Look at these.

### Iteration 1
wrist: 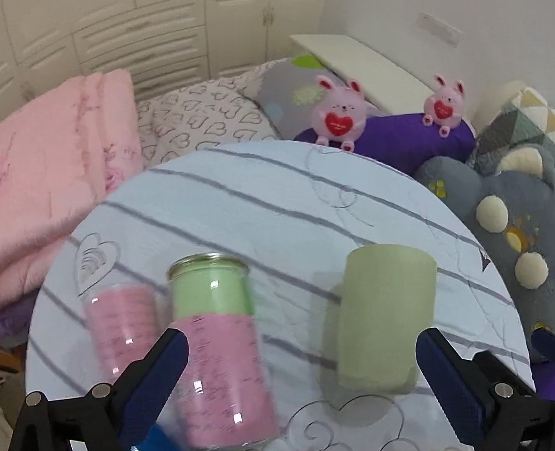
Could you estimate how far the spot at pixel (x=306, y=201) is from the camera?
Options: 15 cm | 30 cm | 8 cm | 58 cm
30 cm

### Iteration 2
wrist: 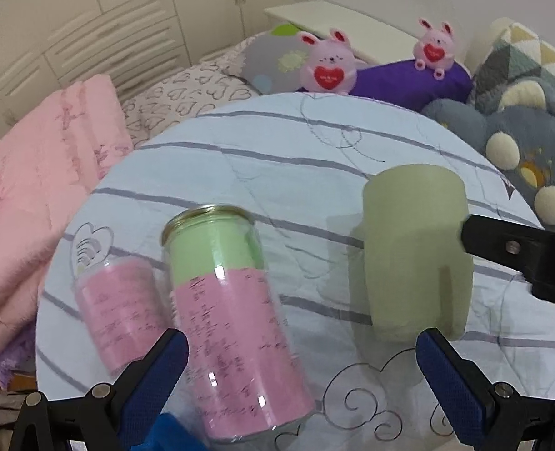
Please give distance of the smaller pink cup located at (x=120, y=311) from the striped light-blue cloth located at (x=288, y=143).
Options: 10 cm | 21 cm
21 cm
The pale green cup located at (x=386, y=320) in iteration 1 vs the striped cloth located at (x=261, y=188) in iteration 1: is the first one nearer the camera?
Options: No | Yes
Yes
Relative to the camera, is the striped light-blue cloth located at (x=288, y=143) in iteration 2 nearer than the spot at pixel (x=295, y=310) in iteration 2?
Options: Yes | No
No
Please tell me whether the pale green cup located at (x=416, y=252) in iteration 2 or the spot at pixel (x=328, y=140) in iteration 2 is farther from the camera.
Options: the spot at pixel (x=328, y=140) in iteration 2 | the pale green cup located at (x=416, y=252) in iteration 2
the spot at pixel (x=328, y=140) in iteration 2
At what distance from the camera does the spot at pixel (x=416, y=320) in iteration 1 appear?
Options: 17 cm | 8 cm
17 cm
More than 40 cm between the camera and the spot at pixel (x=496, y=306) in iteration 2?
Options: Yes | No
No
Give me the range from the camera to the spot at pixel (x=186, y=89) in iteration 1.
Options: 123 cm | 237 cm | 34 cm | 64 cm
123 cm
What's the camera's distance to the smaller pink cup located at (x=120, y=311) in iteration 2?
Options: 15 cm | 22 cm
15 cm
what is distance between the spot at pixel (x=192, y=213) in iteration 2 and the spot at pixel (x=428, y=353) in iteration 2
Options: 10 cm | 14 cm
14 cm
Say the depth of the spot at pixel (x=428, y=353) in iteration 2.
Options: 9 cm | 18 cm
9 cm
